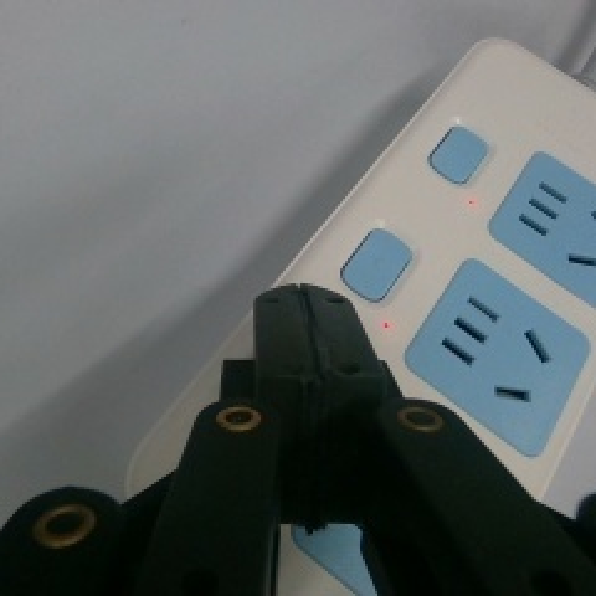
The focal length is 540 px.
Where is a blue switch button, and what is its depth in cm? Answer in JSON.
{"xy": [376, 264], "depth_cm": 12.3}
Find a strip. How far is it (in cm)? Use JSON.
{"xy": [418, 204], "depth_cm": 13.1}
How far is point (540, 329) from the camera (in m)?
0.123
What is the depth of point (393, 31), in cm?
19.5
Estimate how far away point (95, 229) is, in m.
0.150
